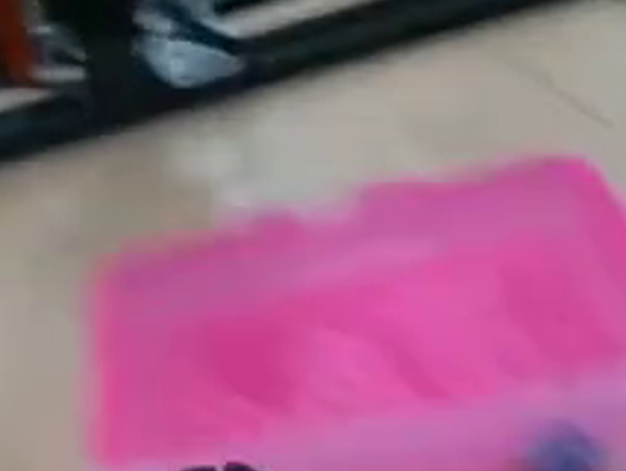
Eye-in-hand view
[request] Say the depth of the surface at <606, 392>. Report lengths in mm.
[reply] 317
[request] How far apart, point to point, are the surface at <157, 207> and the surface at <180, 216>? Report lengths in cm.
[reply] 2.2
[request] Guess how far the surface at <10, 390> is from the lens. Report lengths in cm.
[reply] 40.3
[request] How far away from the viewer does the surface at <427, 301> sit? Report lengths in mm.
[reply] 402
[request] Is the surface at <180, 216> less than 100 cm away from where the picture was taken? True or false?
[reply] true
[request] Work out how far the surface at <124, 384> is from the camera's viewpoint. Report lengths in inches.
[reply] 15.3
